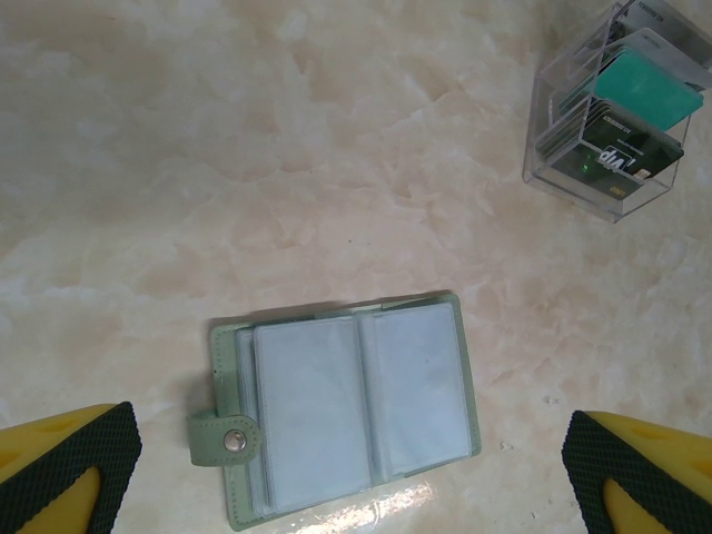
[request] Is the credit cards at 639,95 nearer the camera than pixel 176,161, or is it the reverse? Return JSON.
[reply] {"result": "pixel 176,161"}
[request] Straight-line distance, the grey-green card holder at 345,412 to pixel 77,298, in inches? Return JSON.
[reply] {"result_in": 5.9}
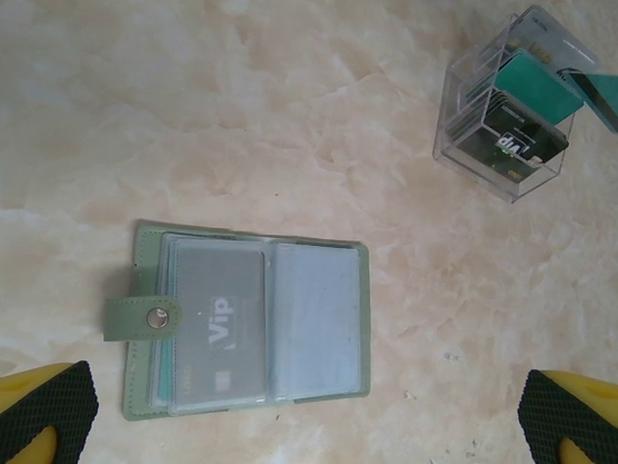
[request] Is the loose card at 614,104 nearer the camera than the single card at 218,332, or is it the reverse? Return JSON.
[reply] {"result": "single card"}
[request] Straight-line distance, the card holder at 248,321 to the loose card at 614,104, in inches? Return JSON.
[reply] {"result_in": 11.4}
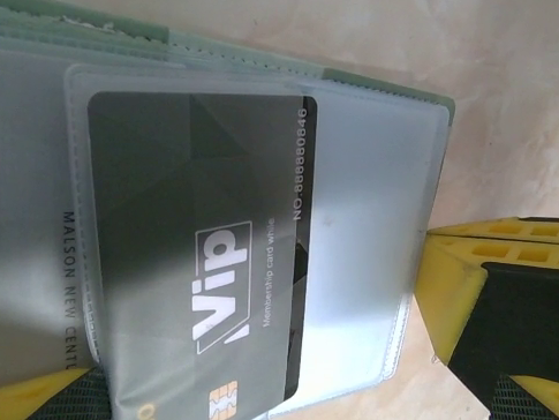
[request] Is pixel 557,187 nearer the camera than pixel 123,336, or is it the reverse? Return JSON.
[reply] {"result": "pixel 123,336"}
[request] Straight-line distance, the dark grey VIP card at 203,295 to pixel 557,187, in inches? Return JSON.
[reply] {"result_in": 7.9}
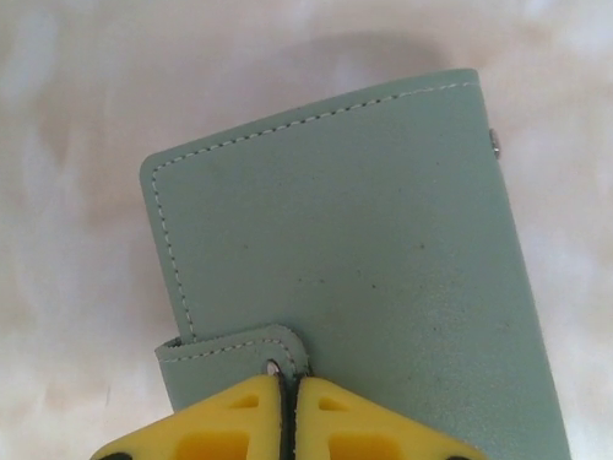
[request] Is pixel 115,158 nearer the camera than pixel 422,84, or is it the reverse? Return JSON.
[reply] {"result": "pixel 422,84"}
[request] Straight-line distance, the grey-green bifold at 342,237 to pixel 601,378, in inches? Return JSON.
[reply] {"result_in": 2.8}
